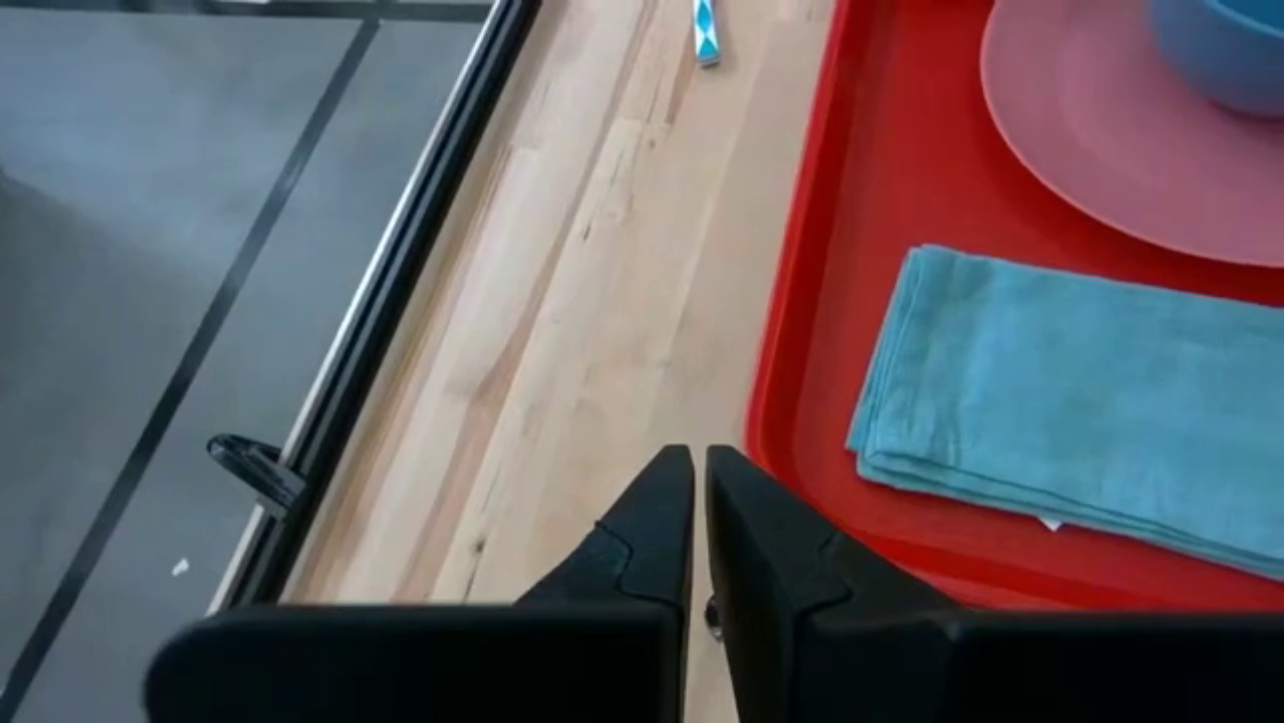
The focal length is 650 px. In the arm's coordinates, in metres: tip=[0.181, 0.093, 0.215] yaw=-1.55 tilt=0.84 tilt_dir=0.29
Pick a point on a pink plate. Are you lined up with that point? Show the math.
Pink plate: pixel (1160, 163)
Spot straight below the gripper: (807, 608)
Offset right in the picture ≈ 0.200 m
Offset up in the picture ≈ 0.206 m
Picture right, in the arm's axes = (cos(yaw), sin(yaw)) = (cos(-1.55), sin(-1.55)) = (0.021, -1.000)
Picture up, in the arm's axes = (-sin(yaw), cos(yaw)) = (1.000, 0.021)
Move = offset right · picture right + offset up · picture up = 0.200 · (0.021, -1.000) + 0.206 · (1.000, 0.021) = (0.210, -0.196) m
Target = tip + move = (0.181, 0.093) + (0.210, -0.196) = (0.391, -0.103) m
Distance to move = √(0.210² + (-0.196)²) = 0.287 m
Lined up (within 0.02 m)? 0.287 ≥ 0.02, so no
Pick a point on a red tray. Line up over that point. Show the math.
Red tray: pixel (915, 179)
Spot straight below the gripper: (807, 608)
Offset right in the picture ≈ 0.085 m
Offset up in the picture ≈ 0.223 m
Picture right, in the arm's axes = (cos(yaw), sin(yaw)) = (cos(-1.55), sin(-1.55)) = (0.021, -1.000)
Picture up, in the arm's axes = (-sin(yaw), cos(yaw)) = (1.000, 0.021)
Move = offset right · picture right + offset up · picture up = 0.085 · (0.021, -1.000) + 0.223 · (1.000, 0.021) = (0.225, -0.080) m
Target = tip + move = (0.181, 0.093) + (0.225, -0.080) = (0.406, 0.013) m
Distance to move = √(0.225² + (-0.080)²) = 0.239 m
Already lined up (within 0.02 m)? 0.239 ≥ 0.02, so no
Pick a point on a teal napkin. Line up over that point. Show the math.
Teal napkin: pixel (1072, 394)
Spot straight below the gripper: (807, 608)
Offset right in the picture ≈ 0.130 m
Offset up in the picture ≈ 0.087 m
Picture right, in the arm's axes = (cos(yaw), sin(yaw)) = (cos(-1.55), sin(-1.55)) = (0.021, -1.000)
Picture up, in the arm's axes = (-sin(yaw), cos(yaw)) = (1.000, 0.021)
Move = offset right · picture right + offset up · picture up = 0.130 · (0.021, -1.000) + 0.087 · (1.000, 0.021) = (0.090, -0.128) m
Target = tip + move = (0.181, 0.093) + (0.090, -0.128) = (0.271, -0.035) m
Distance to move = √(0.090² + (-0.128)²) = 0.156 m
Already lined up (within 0.02 m)? 0.156 ≥ 0.02, so no
